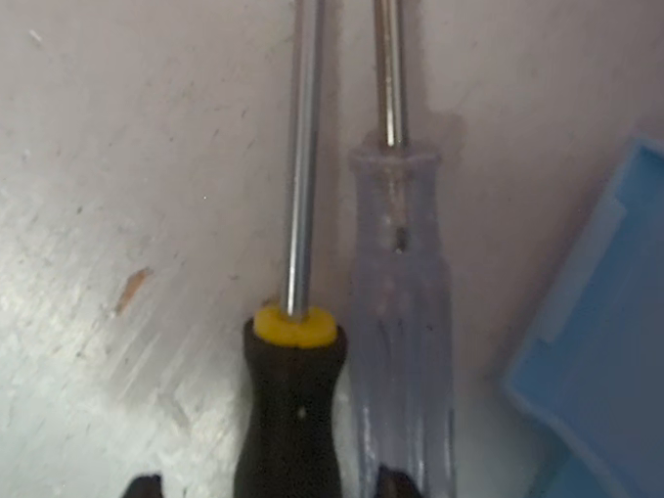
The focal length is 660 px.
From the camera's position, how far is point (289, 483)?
0.376 feet

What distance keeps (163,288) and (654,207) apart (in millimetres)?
83

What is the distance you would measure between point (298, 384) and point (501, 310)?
4.2 cm

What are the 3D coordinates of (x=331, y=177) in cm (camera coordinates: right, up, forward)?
(-0.1, 1.2, 11.7)

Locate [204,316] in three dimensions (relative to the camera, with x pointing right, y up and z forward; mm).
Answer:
(-24, -11, 122)

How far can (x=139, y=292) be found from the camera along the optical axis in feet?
0.390

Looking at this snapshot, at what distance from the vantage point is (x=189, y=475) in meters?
0.132

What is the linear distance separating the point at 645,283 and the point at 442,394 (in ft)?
0.121

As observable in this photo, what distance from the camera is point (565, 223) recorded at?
12.4 cm

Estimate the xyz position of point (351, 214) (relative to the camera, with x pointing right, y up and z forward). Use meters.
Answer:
(0.003, 0.006, 0.120)

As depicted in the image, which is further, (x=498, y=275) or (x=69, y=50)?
(x=498, y=275)

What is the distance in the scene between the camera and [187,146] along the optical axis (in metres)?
0.112

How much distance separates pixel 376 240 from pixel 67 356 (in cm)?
6.0

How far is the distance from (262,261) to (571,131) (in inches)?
2.33

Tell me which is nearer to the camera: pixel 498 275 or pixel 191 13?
pixel 191 13

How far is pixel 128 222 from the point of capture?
11.5 cm

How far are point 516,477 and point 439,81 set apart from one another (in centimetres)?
7.3

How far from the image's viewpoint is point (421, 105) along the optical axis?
0.377ft

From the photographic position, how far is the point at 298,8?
0.107m

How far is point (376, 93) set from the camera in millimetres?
113
